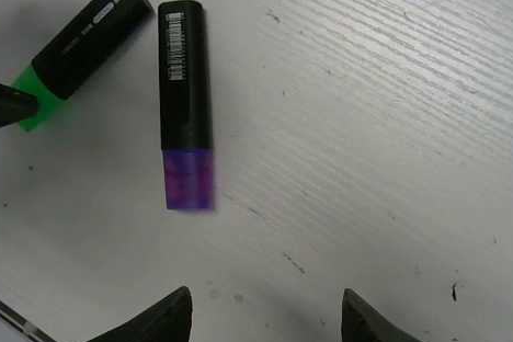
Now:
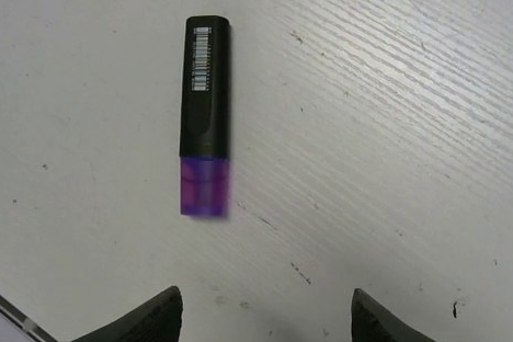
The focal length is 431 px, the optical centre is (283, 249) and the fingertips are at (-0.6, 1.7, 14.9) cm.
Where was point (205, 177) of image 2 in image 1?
[189, 169]
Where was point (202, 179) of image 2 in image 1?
[186, 171]
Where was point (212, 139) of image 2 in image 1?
[193, 130]
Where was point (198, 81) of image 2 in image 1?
[175, 70]
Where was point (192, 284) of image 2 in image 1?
[185, 279]
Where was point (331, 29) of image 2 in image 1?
[308, 4]
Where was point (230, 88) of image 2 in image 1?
[208, 75]
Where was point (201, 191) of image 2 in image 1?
[186, 184]
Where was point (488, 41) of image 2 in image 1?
[475, 5]
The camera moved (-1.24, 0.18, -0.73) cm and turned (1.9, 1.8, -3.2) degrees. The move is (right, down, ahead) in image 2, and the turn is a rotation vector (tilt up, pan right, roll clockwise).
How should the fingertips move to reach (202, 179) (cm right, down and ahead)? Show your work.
Match in image 1: (186, 171)
Lens distortion: small
With the camera's turn undone = (186, 171) rotated by (-1.9, -1.8, 3.2) degrees = (176, 179)
Shift in x = 176 - 202 = -26 px
Pixels from centre = 176 - 283 = -107 px
Depth = (focal length · move right - pixels from centre · move ahead) / shift = (431 · (-1.24) - (-107) · (-0.73)) / (-26) = (-534.44 - 78.11) / (-26) = -612.55 / (-26) = 23.6 cm
Right of the camera = (x - centre x) · depth / focal length = (202 - 283) · 23.6 / 431 = -4.4 cm
Down from the camera = (y - centre y) · depth / focal length = (179 - 249) · 23.6 / 431 = -3.8 cm
Offset = (right, down, depth) - fingertips = (-4.4, -3.8, 23.6) - (-0.6, 1.7, 14.9) = (-3.8, -5.5, 8.7) cm
Between the fingers? no
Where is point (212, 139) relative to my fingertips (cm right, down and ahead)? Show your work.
Match in image 1: (193, 130)
Lens distortion: small
With the camera's turn undone = (193, 130) rotated by (-1.9, -1.8, 3.2) degrees = (186, 139)
Shift in x = 186 - 212 = -26 px
Pixels from centre = 186 - 283 = -97 px
Depth = (focal length · move right - pixels from centre · move ahead) / shift = (431 · (-1.24) - (-97) · (-0.73)) / (-26) = (-534.44 - 70.81) / (-26) = -605.25 / (-26) = 23.3 cm
Right of the camera = (x - centre x) · depth / focal length = (212 - 283) · 23.3 / 431 = -3.8 cm
Down from the camera = (y - centre y) · depth / focal length = (139 - 249) · 23.3 / 431 = -5.9 cm
Offset = (right, down, depth) - fingertips = (-3.8, -5.9, 23.3) - (-0.6, 1.7, 14.9) = (-3.2, -7.6, 8.4) cm
Between the fingers? no
